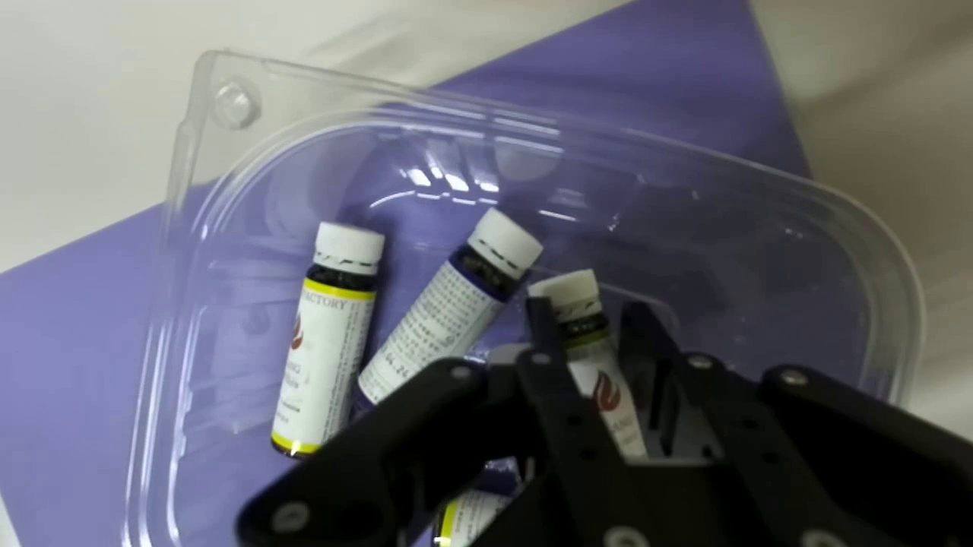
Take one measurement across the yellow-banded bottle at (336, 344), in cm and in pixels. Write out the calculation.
Real size ≈ 2.3 cm
Edge pixels: (294, 335), (363, 350)
Size in pixels = √((363 − 294)² + (350 − 335)²) = 71 px
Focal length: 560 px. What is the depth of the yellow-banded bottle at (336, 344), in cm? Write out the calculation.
Distance from the camera = focal length × real size ÷ size in pixels = 560 × 2.3 ÷ 71 = 18.1 cm
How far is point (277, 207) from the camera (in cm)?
20.1
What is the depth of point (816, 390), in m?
0.115
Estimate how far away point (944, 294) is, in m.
0.178
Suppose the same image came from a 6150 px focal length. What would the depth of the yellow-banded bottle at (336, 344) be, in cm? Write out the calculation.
Distance from the camera = focal length × real size ÷ size in pixels = 6150 × 2.3 ÷ 71 = 199.2 cm
